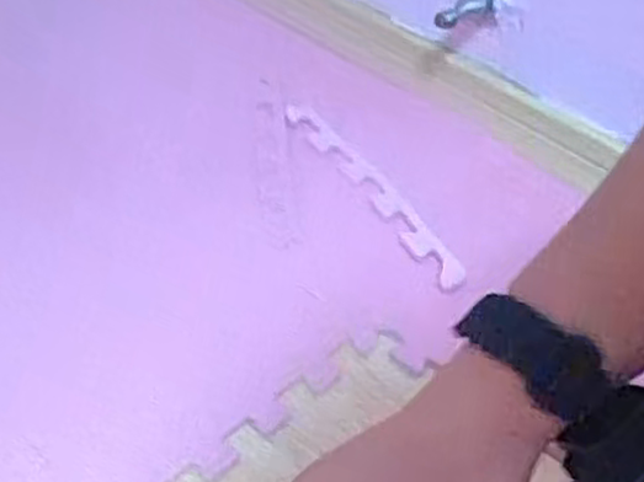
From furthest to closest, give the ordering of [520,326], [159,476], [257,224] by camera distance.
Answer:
1. [257,224]
2. [159,476]
3. [520,326]

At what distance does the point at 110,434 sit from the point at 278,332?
163 mm

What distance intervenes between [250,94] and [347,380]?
0.414 metres

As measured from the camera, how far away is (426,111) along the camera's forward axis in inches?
39.84

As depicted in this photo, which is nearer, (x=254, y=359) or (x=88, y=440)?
(x=88, y=440)

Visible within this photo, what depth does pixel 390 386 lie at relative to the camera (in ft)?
2.415

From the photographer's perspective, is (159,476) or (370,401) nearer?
(159,476)

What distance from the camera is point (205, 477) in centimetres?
65.6

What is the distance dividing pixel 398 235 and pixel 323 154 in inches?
5.85

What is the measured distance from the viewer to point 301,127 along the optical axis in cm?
98.6

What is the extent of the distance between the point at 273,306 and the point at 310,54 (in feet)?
1.541

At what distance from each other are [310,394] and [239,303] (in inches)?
4.11

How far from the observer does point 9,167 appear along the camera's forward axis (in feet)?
3.132

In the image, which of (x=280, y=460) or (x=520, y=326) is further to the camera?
(x=280, y=460)

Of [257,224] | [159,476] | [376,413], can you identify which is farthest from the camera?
[257,224]

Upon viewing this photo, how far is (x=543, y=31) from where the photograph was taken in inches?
35.25

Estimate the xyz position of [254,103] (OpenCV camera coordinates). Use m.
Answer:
(-0.076, -0.153, 1.006)

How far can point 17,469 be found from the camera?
0.636 metres

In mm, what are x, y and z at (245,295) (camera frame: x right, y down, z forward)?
(-66, 47, 775)

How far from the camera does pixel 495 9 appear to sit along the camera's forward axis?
0.929 m

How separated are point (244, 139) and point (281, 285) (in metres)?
0.219

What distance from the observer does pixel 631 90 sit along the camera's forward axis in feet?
2.859

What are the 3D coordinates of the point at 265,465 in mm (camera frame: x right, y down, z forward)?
(-42, 167, 669)
